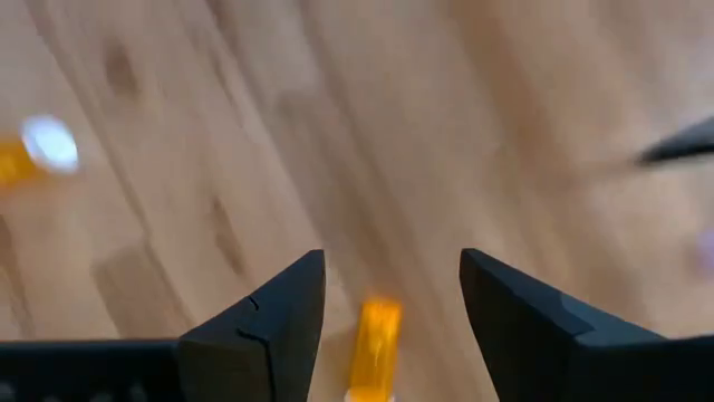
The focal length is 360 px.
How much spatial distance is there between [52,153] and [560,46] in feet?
1.024

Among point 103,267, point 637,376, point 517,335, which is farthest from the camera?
point 103,267

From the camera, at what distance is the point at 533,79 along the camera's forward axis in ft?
0.749

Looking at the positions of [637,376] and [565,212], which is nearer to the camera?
[637,376]

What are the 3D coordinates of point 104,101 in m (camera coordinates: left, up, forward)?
(0.161, 0.063, 0.219)

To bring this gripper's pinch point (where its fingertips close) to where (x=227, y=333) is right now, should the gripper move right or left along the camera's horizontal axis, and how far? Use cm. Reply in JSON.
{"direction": "left", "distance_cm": 3.3}

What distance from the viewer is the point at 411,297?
0.221 m

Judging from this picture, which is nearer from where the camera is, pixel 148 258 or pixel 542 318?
pixel 542 318

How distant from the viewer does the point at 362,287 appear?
22.0 cm

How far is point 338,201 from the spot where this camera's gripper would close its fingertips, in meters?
0.117

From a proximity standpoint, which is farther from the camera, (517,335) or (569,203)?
(569,203)

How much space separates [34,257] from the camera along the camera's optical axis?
21.4cm

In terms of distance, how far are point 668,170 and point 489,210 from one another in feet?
0.396

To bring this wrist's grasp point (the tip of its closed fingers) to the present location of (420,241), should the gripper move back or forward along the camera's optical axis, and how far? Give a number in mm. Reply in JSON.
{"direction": "forward", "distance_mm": 113}

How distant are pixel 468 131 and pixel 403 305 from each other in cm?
11.5

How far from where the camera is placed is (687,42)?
0.233 m

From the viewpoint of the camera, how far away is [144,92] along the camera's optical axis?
0.220m

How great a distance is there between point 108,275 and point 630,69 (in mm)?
351

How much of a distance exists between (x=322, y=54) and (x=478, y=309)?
0.612ft

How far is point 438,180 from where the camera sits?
0.224 metres

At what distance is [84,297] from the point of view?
21.4cm

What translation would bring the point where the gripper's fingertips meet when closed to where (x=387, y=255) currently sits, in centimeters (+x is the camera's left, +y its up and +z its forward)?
(-0.3, -1.3, 11.2)

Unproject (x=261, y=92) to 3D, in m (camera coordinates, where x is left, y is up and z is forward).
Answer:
(0.064, 0.068, 0.222)

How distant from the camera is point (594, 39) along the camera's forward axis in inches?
9.08

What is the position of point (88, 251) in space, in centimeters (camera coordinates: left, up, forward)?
(16.7, -2.9, 21.5)

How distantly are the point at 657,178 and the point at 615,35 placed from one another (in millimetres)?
96

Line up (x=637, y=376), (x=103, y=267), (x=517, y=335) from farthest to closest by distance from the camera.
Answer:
(x=103, y=267)
(x=517, y=335)
(x=637, y=376)
